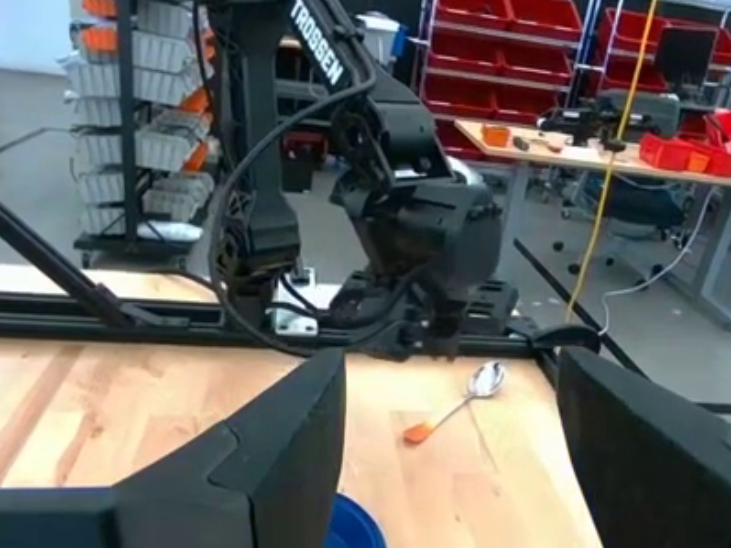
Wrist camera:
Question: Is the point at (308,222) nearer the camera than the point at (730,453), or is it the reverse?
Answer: point at (730,453)

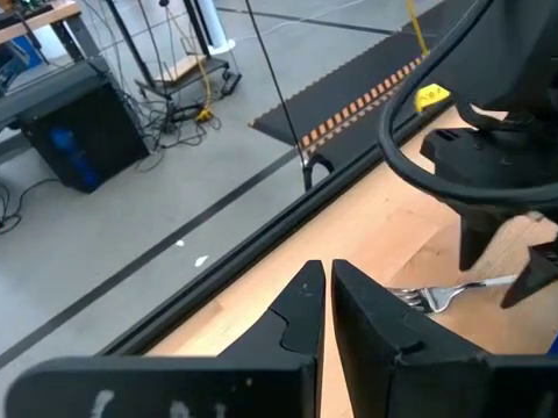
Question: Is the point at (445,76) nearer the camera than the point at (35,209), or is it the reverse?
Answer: point at (445,76)

